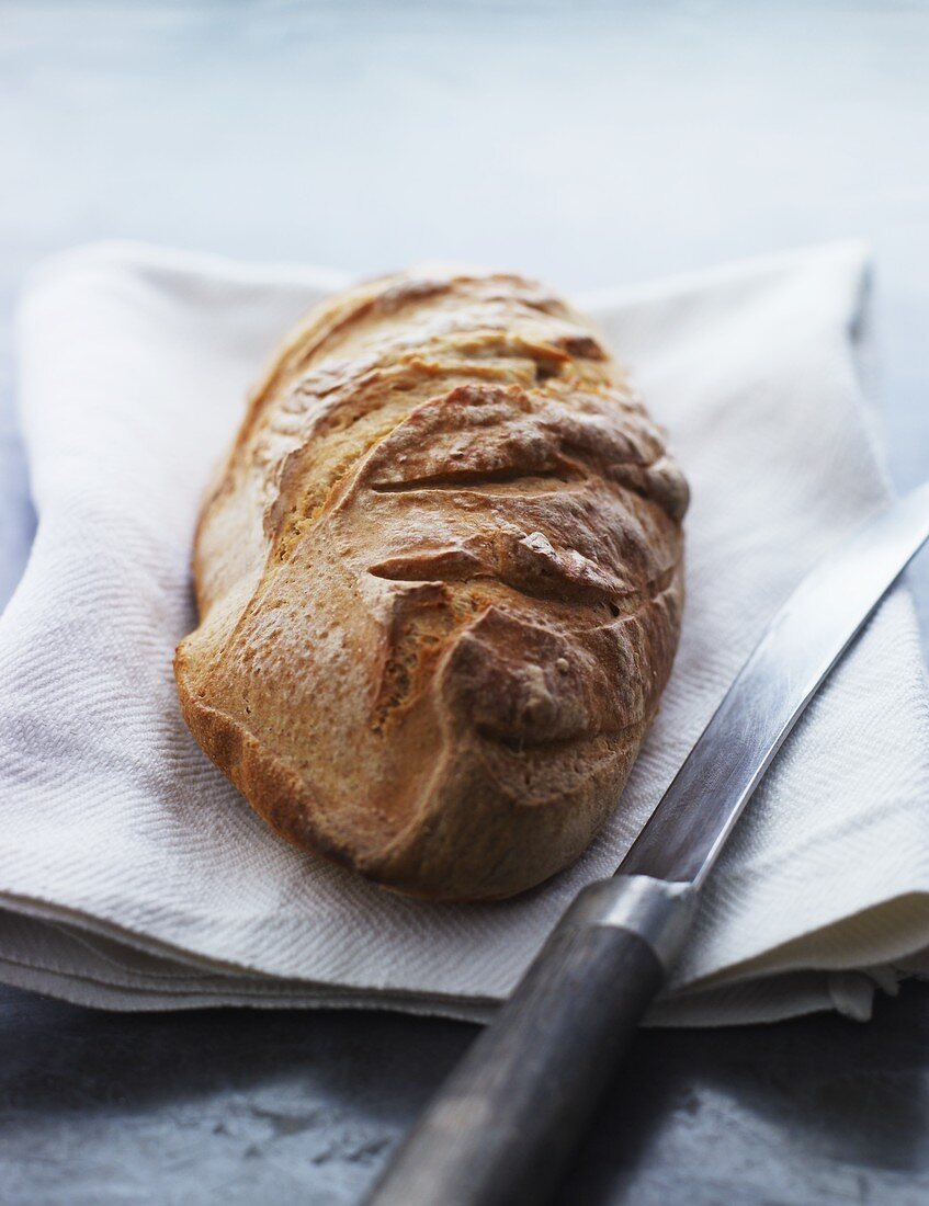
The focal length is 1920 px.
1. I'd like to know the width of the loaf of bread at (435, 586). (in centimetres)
Maybe 12.9 cm.
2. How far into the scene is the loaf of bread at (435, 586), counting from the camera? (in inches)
That's 19.4 in.
